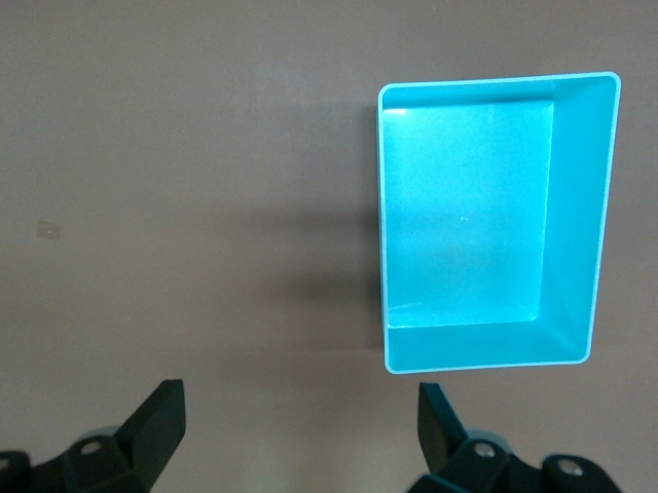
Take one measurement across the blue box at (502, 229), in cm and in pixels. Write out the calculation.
Real span ≈ 31.8 cm
Endpoints: (498, 79), (506, 366)
Span in pixels = √((506 − 498)² + (366 − 79)²) = 287 px
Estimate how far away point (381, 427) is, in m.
0.595
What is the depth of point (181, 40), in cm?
47.2
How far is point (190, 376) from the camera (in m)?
0.574
